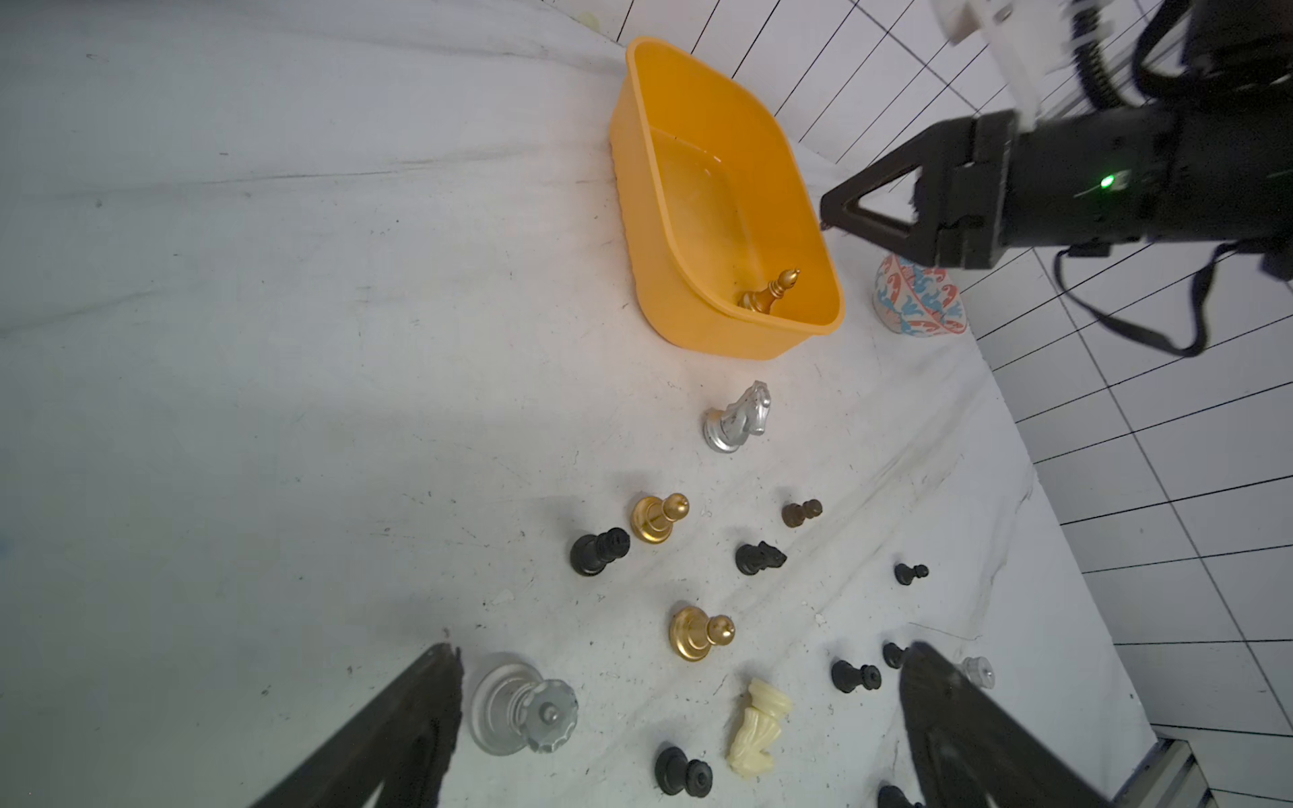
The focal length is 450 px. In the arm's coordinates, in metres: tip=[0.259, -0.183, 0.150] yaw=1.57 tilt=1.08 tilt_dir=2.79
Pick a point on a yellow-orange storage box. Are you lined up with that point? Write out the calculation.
Yellow-orange storage box: at (700, 329)
Going straight down, the gripper lands at: (502, 668)
Error right in the image ≈ 0.088 m
Error up in the image ≈ 0.183 m
Image right, in the arm's axes = (cos(yaw), sin(yaw)) = (cos(1.57), sin(1.57)) = (0.001, 1.000)
Image up, in the arm's axes = (-sin(yaw), cos(yaw)) = (-1.000, 0.001)
Move = error right × image right + error up × image up = 0.088 × (0.001, 1.000) + 0.183 × (-1.000, 0.001) = (-0.183, 0.088) m
Target = tip + move = (0.259, -0.183) + (-0.183, 0.088) = (0.076, -0.095) m
Length of the move = √((-0.183)² + 0.088²) = 0.203 m
Lined up (within 0.02 m)? 0.203 ≥ 0.02, so no
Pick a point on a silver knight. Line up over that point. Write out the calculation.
Silver knight: at (737, 416)
Going straight down, the gripper lands at: (502, 668)
Error right in the image ≈ 0.118 m
Error up in the image ≈ 0.134 m
Image right, in the arm's axes = (cos(yaw), sin(yaw)) = (cos(1.57), sin(1.57)) = (0.001, 1.000)
Image up, in the arm's axes = (-sin(yaw), cos(yaw)) = (-1.000, 0.001)
Move = error right × image right + error up × image up = 0.118 × (0.001, 1.000) + 0.134 × (-1.000, 0.001) = (-0.134, 0.118) m
Target = tip + move = (0.259, -0.183) + (-0.134, 0.118) = (0.125, -0.065) m
Length of the move = √((-0.134)² + 0.118²) = 0.179 m
Lined up before the move (within 0.02 m)? 0.179 ≥ 0.02, so no
